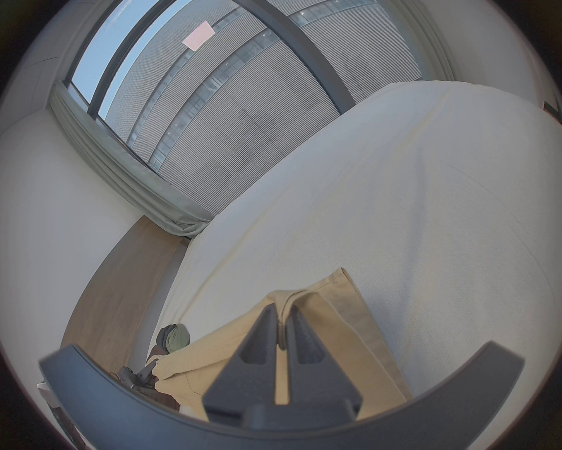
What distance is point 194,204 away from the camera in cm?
109.1

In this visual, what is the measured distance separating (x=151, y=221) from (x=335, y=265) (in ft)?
4.462

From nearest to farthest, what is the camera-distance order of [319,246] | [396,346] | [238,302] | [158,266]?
[396,346]
[319,246]
[238,302]
[158,266]

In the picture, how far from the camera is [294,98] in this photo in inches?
32.10

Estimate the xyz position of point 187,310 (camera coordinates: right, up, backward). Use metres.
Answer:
(-0.357, -0.324, -0.482)

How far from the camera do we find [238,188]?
1.133m

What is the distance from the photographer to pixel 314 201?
15.13 inches

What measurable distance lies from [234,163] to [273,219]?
30.49 inches

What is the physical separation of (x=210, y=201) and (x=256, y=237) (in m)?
0.880

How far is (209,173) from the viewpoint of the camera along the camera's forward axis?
41.38 inches

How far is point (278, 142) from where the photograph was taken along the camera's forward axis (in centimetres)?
98.1

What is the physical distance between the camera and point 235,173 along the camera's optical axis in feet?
3.524

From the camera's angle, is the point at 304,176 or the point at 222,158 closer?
the point at 304,176

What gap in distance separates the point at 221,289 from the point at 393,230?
1.480 feet

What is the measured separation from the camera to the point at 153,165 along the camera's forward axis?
36.93 inches

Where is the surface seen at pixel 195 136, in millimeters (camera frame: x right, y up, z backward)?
(-597, 631, -891)

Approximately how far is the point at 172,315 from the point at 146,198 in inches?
34.00

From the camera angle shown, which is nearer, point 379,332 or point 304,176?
point 379,332

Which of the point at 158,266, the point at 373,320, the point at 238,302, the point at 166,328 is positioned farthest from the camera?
the point at 158,266

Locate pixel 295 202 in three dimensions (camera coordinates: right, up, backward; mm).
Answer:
(45, 68, -446)

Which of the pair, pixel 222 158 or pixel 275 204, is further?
pixel 222 158

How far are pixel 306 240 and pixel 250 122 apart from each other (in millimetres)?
955

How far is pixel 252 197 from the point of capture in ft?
2.590
